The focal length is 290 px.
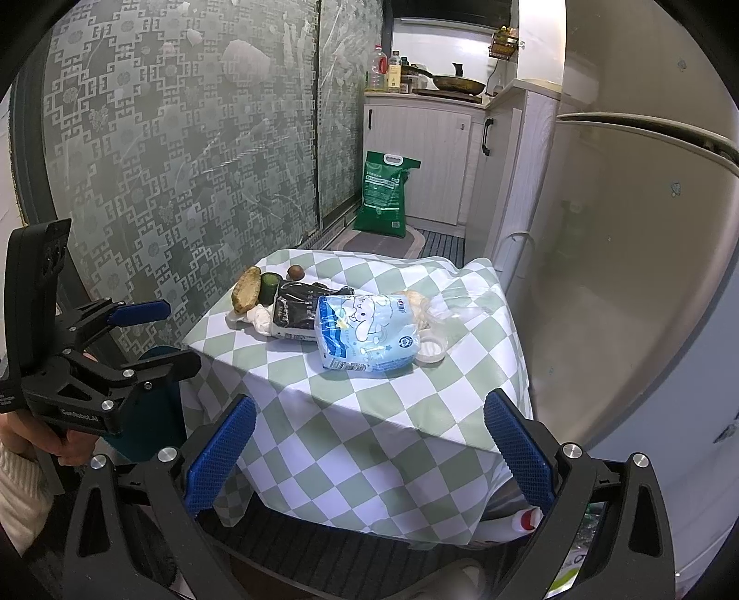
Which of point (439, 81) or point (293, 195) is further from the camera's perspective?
point (439, 81)

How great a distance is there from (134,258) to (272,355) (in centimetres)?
42.7

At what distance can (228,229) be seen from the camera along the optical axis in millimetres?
642

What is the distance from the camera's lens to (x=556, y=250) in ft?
1.076

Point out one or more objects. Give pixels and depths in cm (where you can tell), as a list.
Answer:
- dark teal bin (153,402)
- blue-and-white tissue pack (365,330): 21.9 cm
- small white lid (432,349): 23.3 cm
- ginger root (245,289): 24.6 cm
- black tissue pack (296,309): 22.9 cm
- green-and-white checked cloth (370,416): 17.5 cm

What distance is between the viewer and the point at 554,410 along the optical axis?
23.8cm

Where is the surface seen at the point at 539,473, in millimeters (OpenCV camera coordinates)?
(49, 47, 61)

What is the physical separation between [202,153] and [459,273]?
580mm

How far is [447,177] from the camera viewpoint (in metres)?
1.269

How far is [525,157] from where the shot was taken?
1.370 feet

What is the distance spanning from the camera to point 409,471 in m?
0.182

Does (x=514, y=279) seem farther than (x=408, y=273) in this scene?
Yes

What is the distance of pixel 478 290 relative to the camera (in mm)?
289

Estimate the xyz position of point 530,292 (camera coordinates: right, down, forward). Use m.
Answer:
(0.276, -0.032, 0.426)

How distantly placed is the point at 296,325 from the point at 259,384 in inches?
2.16

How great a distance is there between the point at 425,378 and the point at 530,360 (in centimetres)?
23.7

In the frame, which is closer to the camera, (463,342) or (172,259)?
(463,342)

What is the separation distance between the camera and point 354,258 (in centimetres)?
33.6
